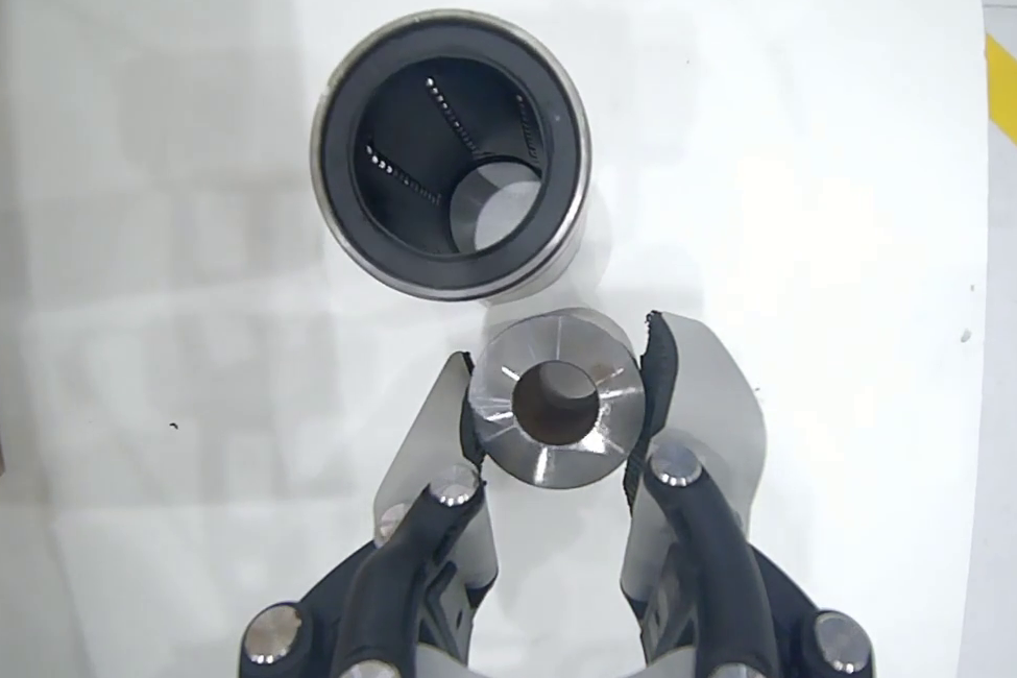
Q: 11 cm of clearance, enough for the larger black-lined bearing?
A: yes
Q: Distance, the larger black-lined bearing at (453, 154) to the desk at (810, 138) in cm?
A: ~10.8 cm
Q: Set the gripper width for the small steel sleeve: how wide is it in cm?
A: ~3.6 cm
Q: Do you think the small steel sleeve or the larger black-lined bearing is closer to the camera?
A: the small steel sleeve
